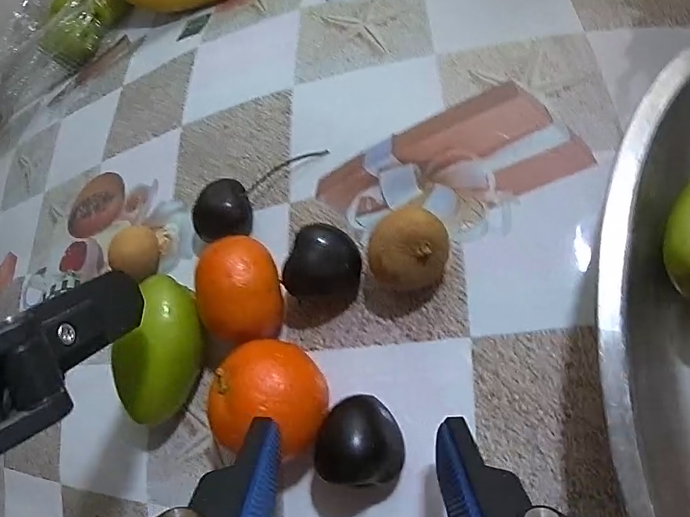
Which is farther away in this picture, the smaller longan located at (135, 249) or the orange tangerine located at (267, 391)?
smaller longan
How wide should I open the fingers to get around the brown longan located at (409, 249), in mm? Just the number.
26
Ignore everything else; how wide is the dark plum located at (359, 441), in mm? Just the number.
25
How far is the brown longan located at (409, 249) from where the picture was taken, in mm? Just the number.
143
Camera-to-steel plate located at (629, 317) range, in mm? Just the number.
107
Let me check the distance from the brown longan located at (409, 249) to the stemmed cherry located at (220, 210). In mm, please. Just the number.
82
